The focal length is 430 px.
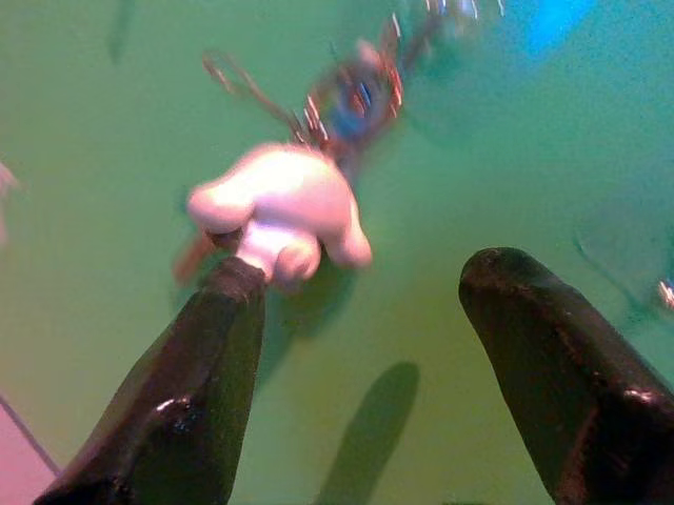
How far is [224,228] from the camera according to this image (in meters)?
0.100

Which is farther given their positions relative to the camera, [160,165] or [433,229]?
[160,165]

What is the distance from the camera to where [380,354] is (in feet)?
0.401

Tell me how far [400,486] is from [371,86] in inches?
4.51

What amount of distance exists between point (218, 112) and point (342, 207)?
0.156 ft

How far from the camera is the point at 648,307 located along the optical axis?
0.309 feet

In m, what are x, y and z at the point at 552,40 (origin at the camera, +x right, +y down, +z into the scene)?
(0.047, -0.045, 0.093)

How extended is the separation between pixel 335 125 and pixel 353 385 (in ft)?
0.249

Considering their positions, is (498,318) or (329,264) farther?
(329,264)

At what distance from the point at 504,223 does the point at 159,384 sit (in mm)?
81

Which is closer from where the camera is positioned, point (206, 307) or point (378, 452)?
point (206, 307)

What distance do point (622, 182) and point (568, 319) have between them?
4.4cm

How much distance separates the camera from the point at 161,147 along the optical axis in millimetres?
135

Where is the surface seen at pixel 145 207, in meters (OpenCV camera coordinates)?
(-0.064, -0.013, 0.143)

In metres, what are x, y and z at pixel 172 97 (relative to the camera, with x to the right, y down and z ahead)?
(-0.050, -0.046, 0.130)

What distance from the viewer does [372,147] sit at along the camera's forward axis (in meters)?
0.110

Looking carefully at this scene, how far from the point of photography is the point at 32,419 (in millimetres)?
198

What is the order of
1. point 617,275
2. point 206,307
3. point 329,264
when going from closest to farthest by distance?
point 206,307, point 617,275, point 329,264

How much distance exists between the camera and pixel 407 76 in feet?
0.338

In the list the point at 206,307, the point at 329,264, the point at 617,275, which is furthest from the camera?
the point at 329,264

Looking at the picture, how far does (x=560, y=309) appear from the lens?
70mm

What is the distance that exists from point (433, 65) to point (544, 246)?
5.0cm

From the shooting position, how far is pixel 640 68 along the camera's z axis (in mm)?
88
